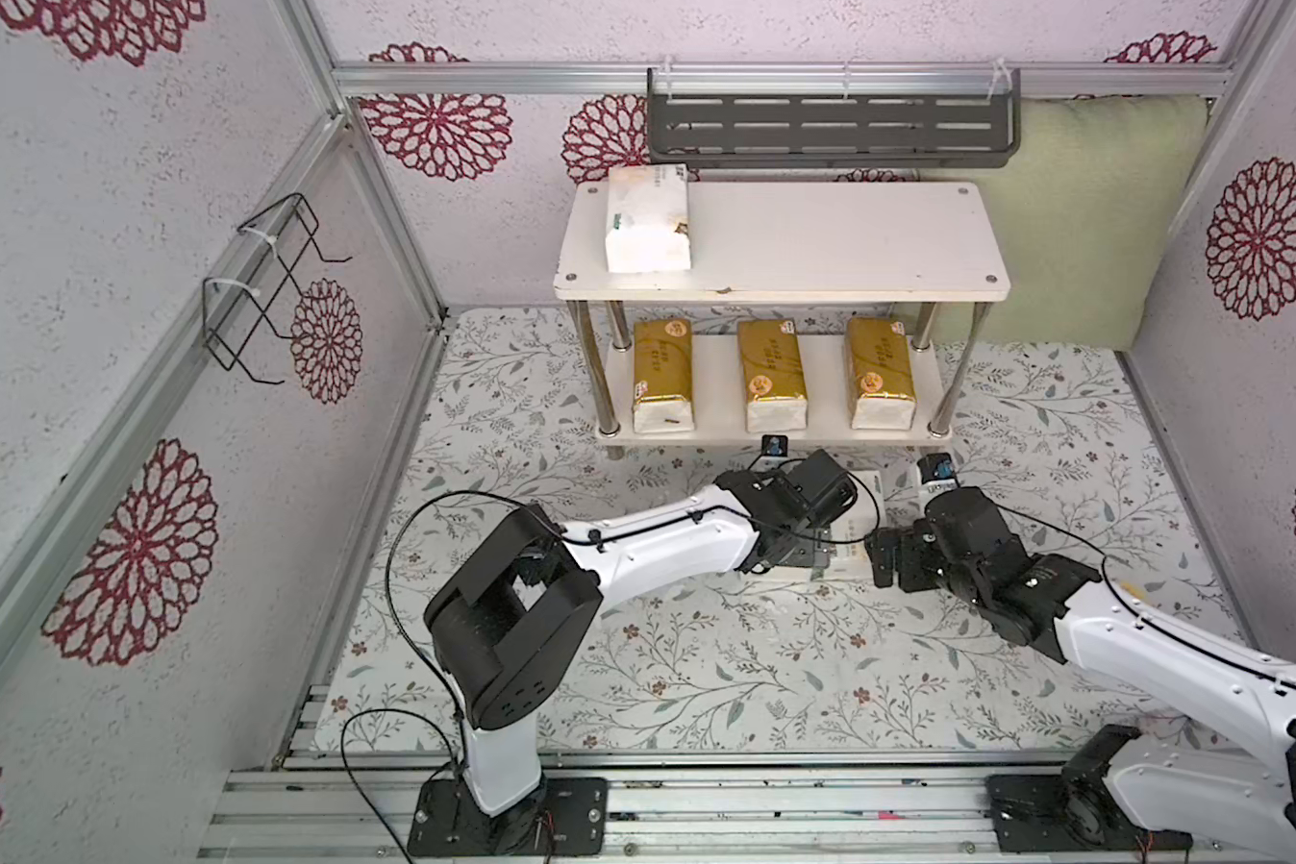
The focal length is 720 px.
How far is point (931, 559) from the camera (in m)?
0.76
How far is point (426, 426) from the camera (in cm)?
110.7
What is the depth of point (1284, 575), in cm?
89.7
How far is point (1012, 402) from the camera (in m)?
1.12
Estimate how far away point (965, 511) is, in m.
0.65
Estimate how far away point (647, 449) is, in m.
1.05
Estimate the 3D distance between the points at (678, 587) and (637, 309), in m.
0.52
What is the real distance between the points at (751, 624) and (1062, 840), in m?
0.39
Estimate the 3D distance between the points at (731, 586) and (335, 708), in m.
0.48
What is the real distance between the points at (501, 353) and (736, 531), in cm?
72.9
